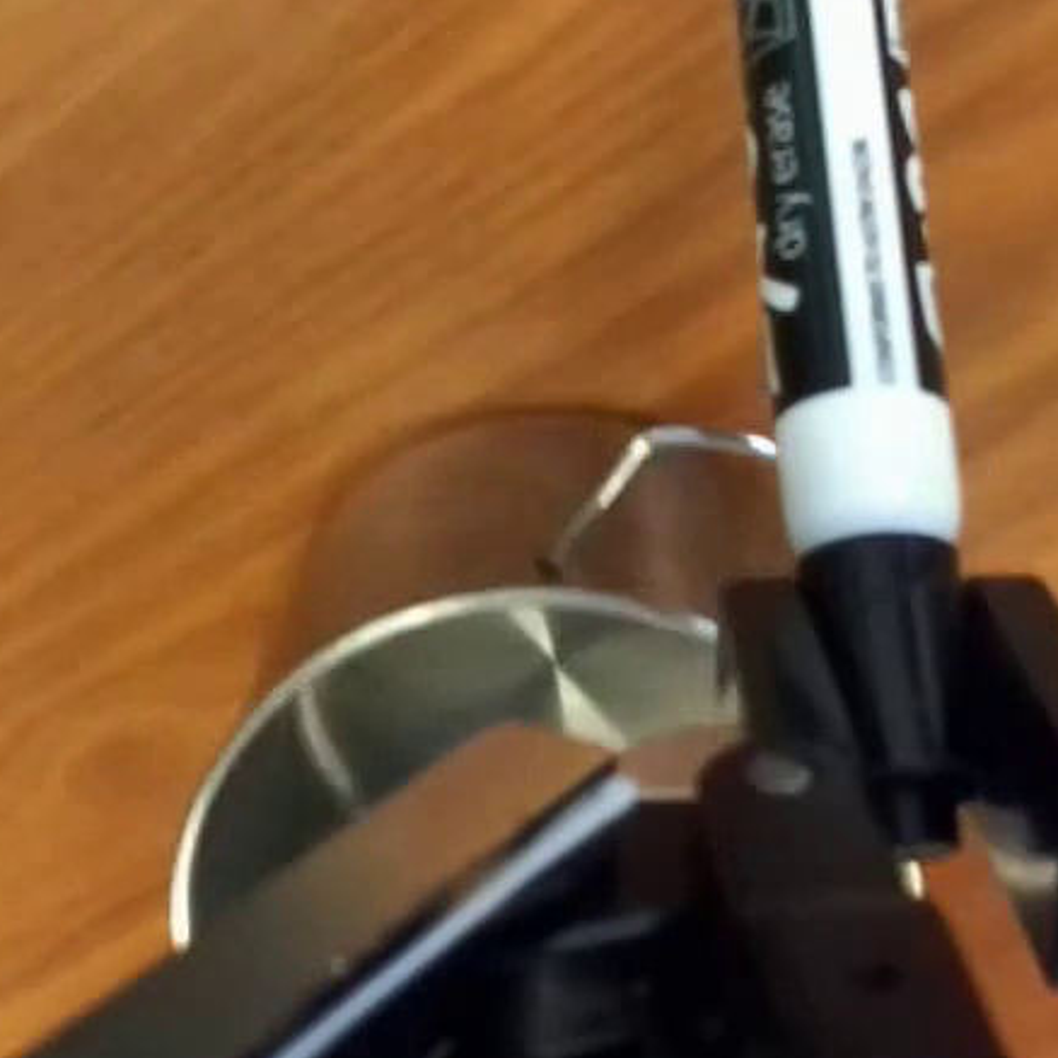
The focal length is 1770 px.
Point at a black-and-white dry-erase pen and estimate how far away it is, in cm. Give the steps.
Position in the image: (863, 431)
Edges: (763, 267), (926, 250)
Apparent size = sqrt((926 - 763)^2 + (267 - 250)^2) = 164 px
Actual size: about 1.6 cm
Distance = focal length * actual size / apparent size = 1770 * 1.6 / 164 = 17.3 cm
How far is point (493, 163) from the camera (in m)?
0.261
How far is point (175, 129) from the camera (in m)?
0.260
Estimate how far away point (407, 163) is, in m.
0.261
